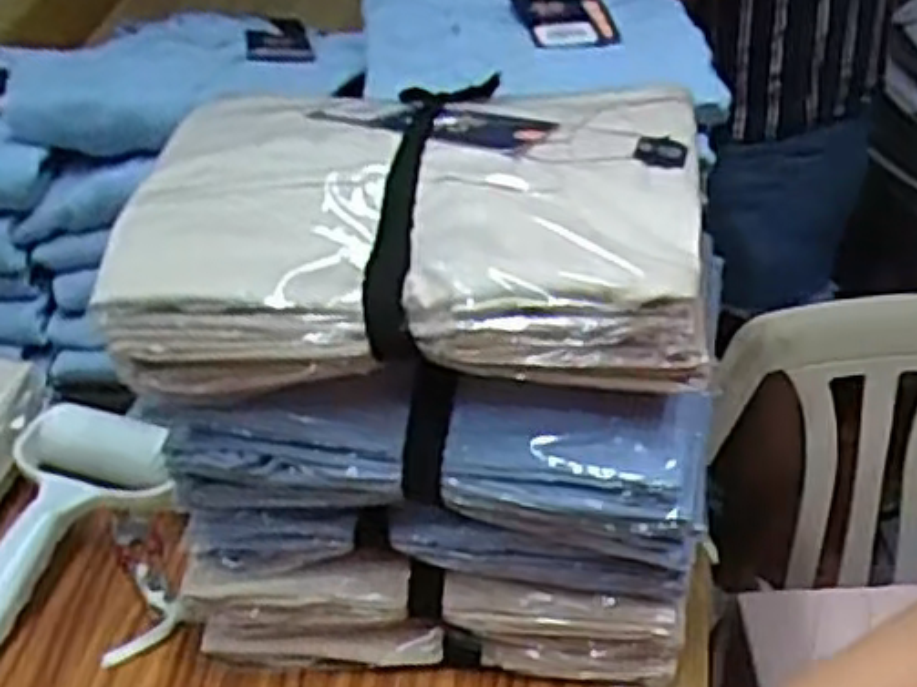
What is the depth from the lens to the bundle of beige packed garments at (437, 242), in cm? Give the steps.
Opposite edges: (105, 246), (700, 242)
True size parallel to the image plane ≈ 27.8 cm
Apparent size = √((700 − 105)² + (246 − 242)²) = 595 px
Focal length ≈ 1140 px
Distance from the camera = focal length × true size / apparent size = 1140 × 27.8 / 595 = 53.3 cm
